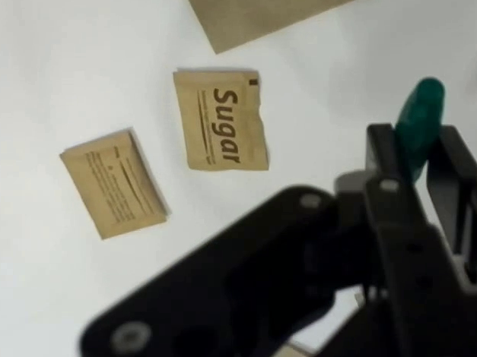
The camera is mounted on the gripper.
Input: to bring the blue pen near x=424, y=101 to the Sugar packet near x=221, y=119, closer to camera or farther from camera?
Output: farther
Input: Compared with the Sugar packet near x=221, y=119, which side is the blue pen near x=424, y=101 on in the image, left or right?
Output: right
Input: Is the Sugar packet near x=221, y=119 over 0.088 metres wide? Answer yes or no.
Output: no
